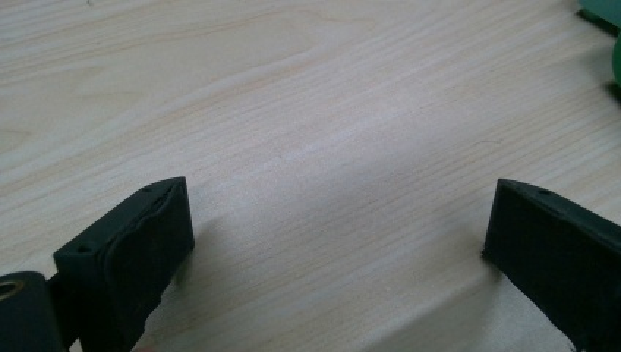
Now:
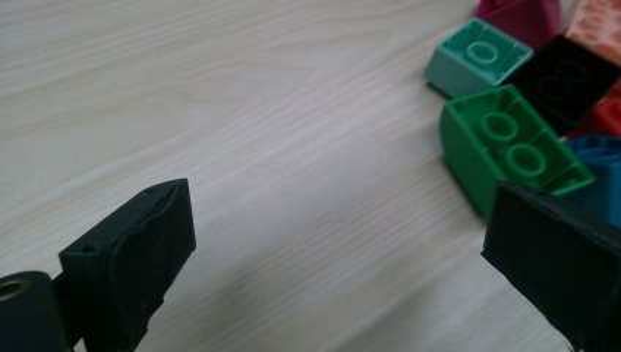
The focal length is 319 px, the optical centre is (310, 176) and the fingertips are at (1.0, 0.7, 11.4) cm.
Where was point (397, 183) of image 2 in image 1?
[556, 109]
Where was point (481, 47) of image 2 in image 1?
out of view
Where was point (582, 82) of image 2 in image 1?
out of view
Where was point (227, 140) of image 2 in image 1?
[364, 56]
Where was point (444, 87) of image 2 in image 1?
[601, 13]
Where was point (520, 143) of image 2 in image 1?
out of view
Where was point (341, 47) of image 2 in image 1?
out of view
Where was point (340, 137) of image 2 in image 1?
[485, 61]
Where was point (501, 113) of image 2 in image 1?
out of view
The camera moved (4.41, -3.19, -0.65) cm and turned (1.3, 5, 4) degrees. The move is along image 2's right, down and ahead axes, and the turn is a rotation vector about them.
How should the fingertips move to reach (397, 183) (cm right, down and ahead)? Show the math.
Same point in image 1: (556, 109)
Lens distortion: small
Corrected for the turn = (556, 109) rotated by (-1.3, -5, -4) degrees = (509, 105)
Parallax in x = 509 - 397 = 112 px
Pixels from centre = 509 - 310 = 199 px
Depth = (focal length × move right - pixels from centre × move ahead) / parallax = (319 × 4.41 - 199 × (-0.65)) / 112 = (1406.79 - (-129.35)) / 112 = 1536.14 / 112 = 13.7 cm
Right of the camera = (x - centre x) × depth / focal length = (397 - 310) × 13.7 / 319 = 3.7 cm
Down from the camera = (y - centre y) × depth / focal length = (183 - 176) × 13.7 / 319 = 0.3 cm
Offset = (right, down, depth) - fingertips = (3.7, 0.3, 13.7) - (1.0, 0.7, 11.4) = (2.7, -0.4, 2.3) cm
Would the fingertips close on that exact spot? no
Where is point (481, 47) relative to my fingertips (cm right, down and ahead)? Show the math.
Same point in image 1: out of view, so can't triangulate
Depth by eye ≈ 14.6 cm
Right of the camera = (x - centre x) × depth / focal length = (481 - 310) × 14.6 / 319 = 7.8 cm
Down from the camera = (y - centre y) × depth / focal length = (47 - 176) × 14.6 / 319 = -5.9 cm
Offset = (right, down, depth) - fingertips = (7.8, -5.9, 14.6) - (1.0, 0.7, 11.4) = (6.8, -6.6, 3.2) cm
Would the fingertips close on that exact spot? no
